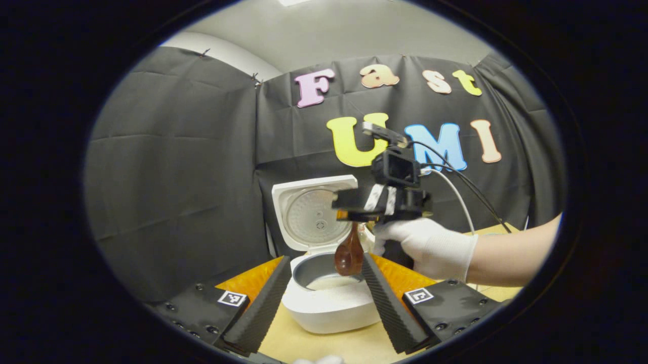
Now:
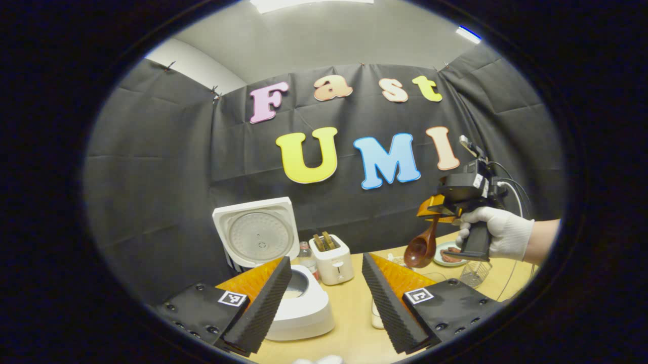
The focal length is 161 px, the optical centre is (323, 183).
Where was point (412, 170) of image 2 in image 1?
[460, 160]
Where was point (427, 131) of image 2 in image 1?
[471, 123]
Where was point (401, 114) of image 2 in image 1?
[447, 104]
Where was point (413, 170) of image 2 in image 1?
[461, 160]
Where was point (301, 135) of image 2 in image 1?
[353, 119]
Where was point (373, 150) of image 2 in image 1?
[423, 138]
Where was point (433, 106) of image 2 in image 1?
[474, 99]
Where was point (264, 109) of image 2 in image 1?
[311, 94]
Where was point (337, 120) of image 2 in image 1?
[386, 107]
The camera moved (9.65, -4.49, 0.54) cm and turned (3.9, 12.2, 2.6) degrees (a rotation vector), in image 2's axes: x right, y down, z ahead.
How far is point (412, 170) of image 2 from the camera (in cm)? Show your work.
In image 1: (460, 160)
Lens distortion: too large to triangulate
Depth ≈ 86.1 cm
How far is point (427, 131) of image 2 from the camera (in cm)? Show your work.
In image 1: (471, 123)
Lens distortion: too large to triangulate
Depth ≈ 84.5 cm
